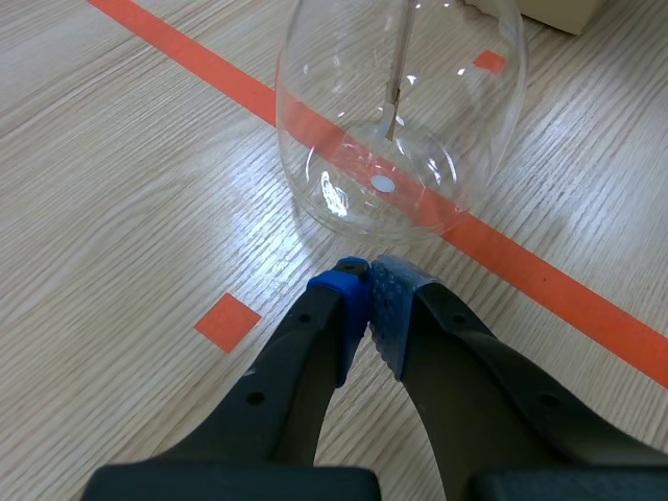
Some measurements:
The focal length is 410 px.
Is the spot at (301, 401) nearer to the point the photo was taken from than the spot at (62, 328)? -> Yes.
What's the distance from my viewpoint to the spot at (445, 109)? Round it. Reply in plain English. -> The distance between the camera and the spot at (445, 109) comes out to 23 cm.
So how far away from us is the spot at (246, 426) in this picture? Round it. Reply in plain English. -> From the lens, the spot at (246, 426) is about 7 cm away.
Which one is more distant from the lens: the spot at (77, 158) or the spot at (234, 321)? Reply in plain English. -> Given the spot at (77, 158) and the spot at (234, 321), the farther one from the lens is the spot at (77, 158).
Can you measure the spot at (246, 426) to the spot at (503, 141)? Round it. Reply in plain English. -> From the spot at (246, 426) to the spot at (503, 141) it is 20 cm.
